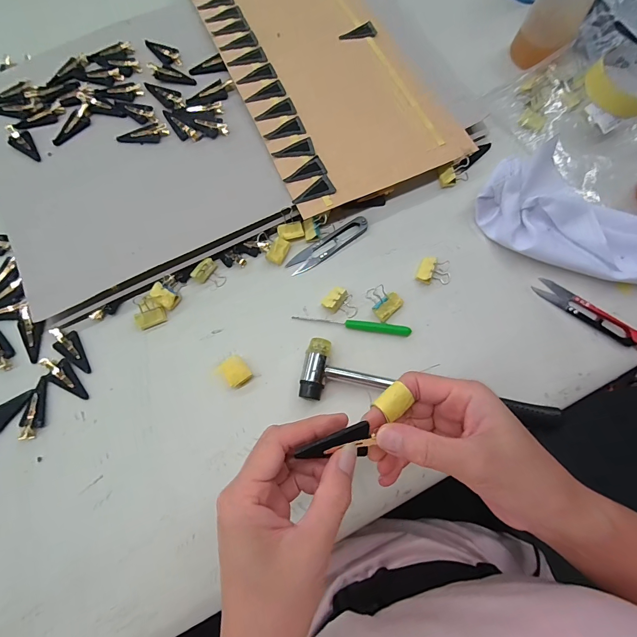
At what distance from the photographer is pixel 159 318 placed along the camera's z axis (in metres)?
0.37

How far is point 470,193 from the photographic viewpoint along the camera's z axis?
40.8 cm

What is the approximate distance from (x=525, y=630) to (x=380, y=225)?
1.145ft

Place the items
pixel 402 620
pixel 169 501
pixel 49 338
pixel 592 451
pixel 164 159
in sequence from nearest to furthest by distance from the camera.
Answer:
pixel 402 620, pixel 169 501, pixel 49 338, pixel 164 159, pixel 592 451

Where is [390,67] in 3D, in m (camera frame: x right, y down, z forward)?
(0.090, -0.312, 0.437)

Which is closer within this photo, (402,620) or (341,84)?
(402,620)

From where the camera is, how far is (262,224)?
392mm

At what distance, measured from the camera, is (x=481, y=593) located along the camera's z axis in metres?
0.24

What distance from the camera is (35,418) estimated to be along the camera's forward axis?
35.1 cm

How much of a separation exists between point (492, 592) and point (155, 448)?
0.30 meters

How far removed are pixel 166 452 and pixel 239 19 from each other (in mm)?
528

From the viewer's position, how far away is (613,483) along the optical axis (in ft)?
4.70

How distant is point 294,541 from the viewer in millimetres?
188

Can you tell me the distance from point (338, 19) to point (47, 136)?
0.39 m

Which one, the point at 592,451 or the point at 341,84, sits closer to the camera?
the point at 341,84

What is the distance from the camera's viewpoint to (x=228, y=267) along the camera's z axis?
0.39 meters

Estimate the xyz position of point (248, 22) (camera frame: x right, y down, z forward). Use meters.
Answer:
(-0.090, -0.378, 0.448)

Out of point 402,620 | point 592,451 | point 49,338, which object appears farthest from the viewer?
point 592,451

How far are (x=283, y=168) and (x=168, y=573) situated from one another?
16.32 inches

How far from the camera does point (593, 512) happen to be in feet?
0.68

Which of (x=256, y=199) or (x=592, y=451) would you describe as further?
(x=592, y=451)

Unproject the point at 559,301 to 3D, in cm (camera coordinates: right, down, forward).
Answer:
(25.2, -1.8, 36.7)

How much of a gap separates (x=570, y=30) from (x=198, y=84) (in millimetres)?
448
